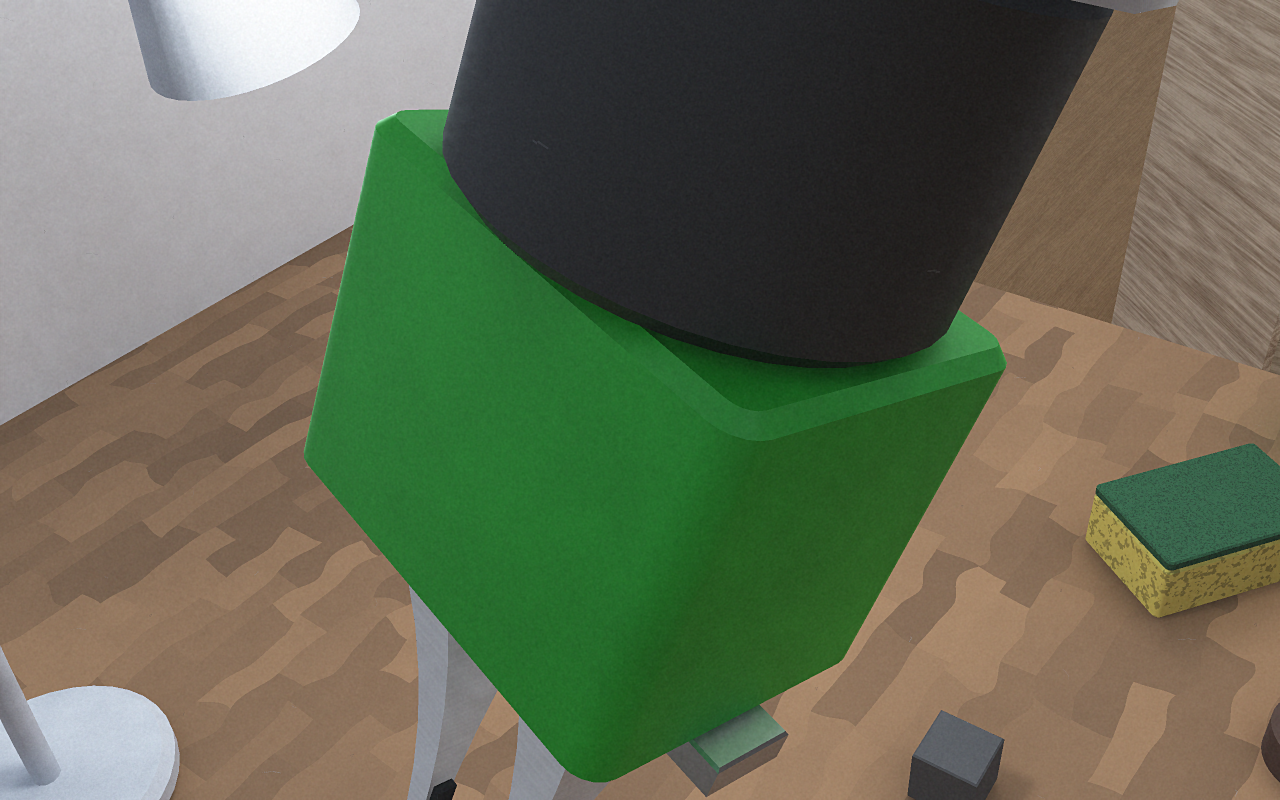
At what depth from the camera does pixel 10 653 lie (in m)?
0.684

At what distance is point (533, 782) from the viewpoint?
0.206 metres

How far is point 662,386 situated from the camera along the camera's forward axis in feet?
0.456

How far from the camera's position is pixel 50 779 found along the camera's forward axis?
59.2cm

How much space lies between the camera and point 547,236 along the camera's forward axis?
0.140 meters

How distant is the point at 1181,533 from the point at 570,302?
0.585 meters

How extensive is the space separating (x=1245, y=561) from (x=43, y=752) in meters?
0.594

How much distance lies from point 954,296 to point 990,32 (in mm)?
36

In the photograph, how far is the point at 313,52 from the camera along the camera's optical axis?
444 mm

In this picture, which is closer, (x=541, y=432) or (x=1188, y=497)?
(x=541, y=432)

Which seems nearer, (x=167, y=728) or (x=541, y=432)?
(x=541, y=432)

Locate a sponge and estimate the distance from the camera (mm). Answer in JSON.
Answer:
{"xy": [1192, 529], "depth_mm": 653}

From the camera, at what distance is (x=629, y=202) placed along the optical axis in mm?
134

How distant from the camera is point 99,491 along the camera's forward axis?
0.788 m

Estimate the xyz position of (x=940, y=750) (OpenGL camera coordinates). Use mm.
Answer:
(134, -156, -566)

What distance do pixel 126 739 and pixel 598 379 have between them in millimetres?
549

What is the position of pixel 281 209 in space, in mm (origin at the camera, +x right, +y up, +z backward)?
(-276, 147, -979)
